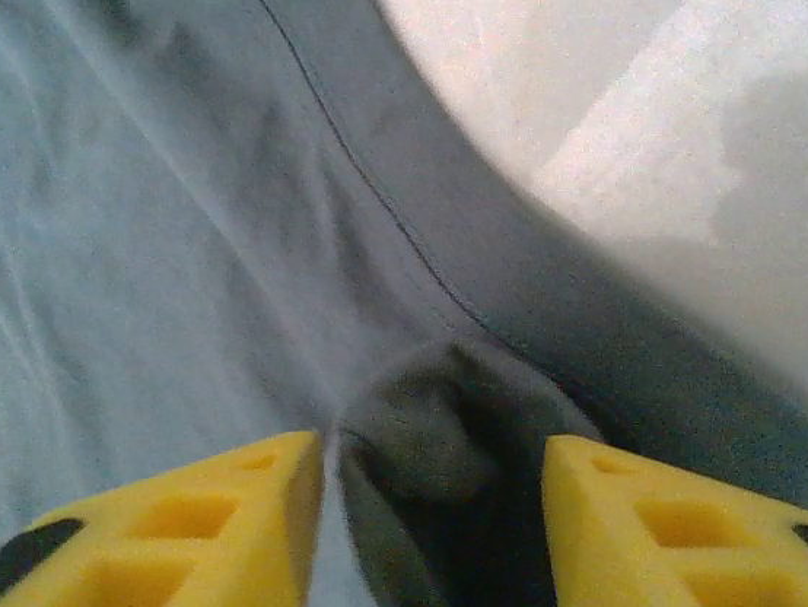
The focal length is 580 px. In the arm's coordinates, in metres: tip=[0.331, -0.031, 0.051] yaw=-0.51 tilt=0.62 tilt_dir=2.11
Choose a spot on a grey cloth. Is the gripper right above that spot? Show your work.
Grey cloth: at (229, 209)
Spot straight below the gripper: (497, 407)
Offset right in the picture ≈ -0.090 m
Offset up in the picture ≈ 0.033 m
Picture right, in the arm's axes = (cos(yaw), sin(yaw)) = (cos(-0.51), sin(-0.51)) = (0.873, -0.488)
Picture up, in the arm's axes = (-sin(yaw), cos(yaw)) = (0.488, 0.873)
Move = offset right * picture right + offset up * picture up = -0.090 * (0.873, -0.488) + 0.033 * (0.488, 0.873) = (-0.062, 0.073) m
New position = tip + move = (0.331, -0.031) + (-0.062, 0.073) = (0.269, 0.042) m
Distance to move = sqrt((-0.062)^2 + 0.073^2) = 0.096 m
Lined up (within 0.02 m)? 0.096 >= 0.02, so no
